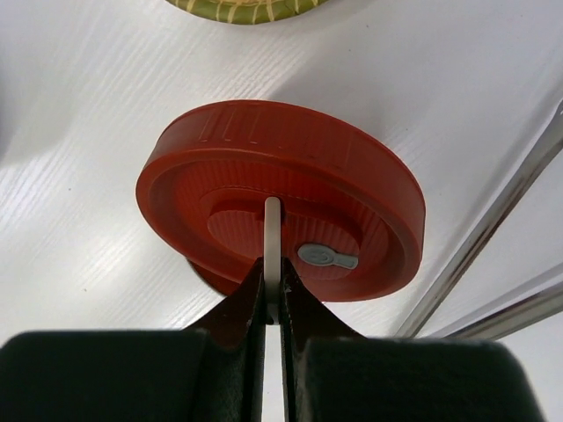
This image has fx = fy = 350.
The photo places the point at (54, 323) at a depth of 340 millimetres.
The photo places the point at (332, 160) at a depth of 96 millimetres.
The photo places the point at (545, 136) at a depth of 196 millimetres.
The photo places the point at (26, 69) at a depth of 233 millimetres.
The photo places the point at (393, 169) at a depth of 109 millimetres.
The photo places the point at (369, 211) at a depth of 121 millimetres.
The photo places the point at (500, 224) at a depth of 222 millimetres.
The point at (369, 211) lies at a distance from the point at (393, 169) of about 18 millimetres.
